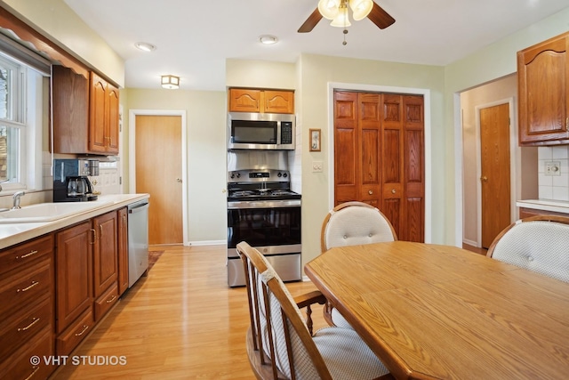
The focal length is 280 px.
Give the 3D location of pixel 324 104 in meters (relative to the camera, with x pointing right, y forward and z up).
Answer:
(0.42, 2.96, 0.92)

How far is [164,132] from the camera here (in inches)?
168

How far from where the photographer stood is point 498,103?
3.74 metres

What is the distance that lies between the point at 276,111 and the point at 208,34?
3.29 ft

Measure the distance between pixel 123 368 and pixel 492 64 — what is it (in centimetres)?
397

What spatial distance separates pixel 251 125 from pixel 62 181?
179 centimetres

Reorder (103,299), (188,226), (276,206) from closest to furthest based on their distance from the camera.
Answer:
(103,299) → (276,206) → (188,226)

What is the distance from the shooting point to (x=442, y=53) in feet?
9.75

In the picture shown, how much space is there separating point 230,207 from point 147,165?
2232mm

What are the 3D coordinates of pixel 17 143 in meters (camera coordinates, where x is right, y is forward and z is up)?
(-2.12, 2.19, 0.37)

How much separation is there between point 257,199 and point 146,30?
72.1 inches

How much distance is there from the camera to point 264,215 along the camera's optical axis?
9.43 feet

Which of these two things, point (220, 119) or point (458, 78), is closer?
point (458, 78)

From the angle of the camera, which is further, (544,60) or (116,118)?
(116,118)

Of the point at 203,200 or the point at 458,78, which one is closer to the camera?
the point at 458,78

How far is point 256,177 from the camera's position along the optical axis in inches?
137

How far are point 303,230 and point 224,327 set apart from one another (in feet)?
4.11

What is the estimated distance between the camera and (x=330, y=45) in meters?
2.76

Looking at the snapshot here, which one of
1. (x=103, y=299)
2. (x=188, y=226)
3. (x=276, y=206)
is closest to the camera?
(x=103, y=299)

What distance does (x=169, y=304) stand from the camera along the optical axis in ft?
7.97

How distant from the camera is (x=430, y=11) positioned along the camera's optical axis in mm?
2182

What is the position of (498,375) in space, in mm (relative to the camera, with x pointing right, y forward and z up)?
(423, 547, -366)

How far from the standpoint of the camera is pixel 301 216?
9.68ft
